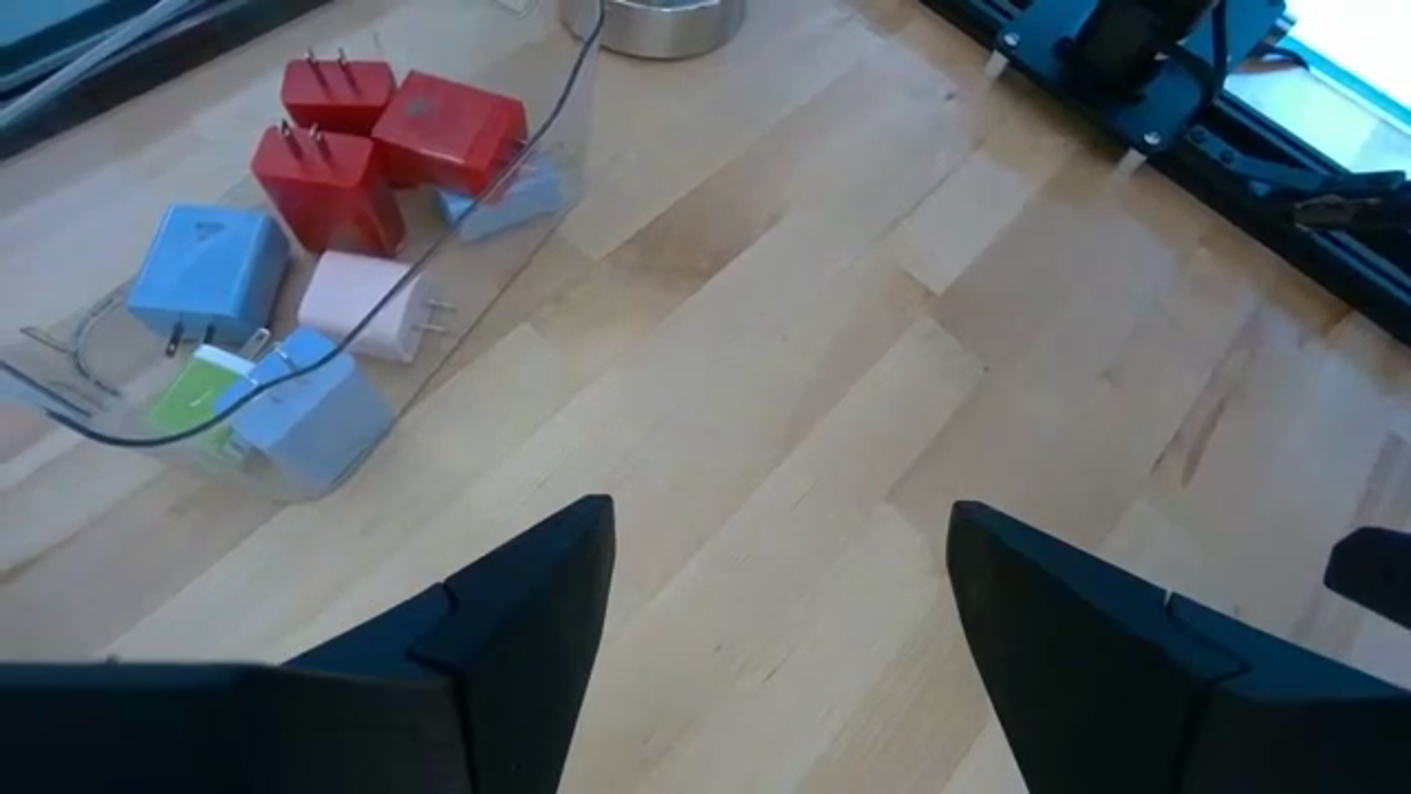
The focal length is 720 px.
<question>If the wrist turned the camera away from the red plug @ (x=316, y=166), would it be turning right or left?</question>
<answer>Right.</answer>
<question>Which side of the red plug do I nudge, right or left, so it ends up farther from the middle of the image?</question>
<answer>Right.</answer>
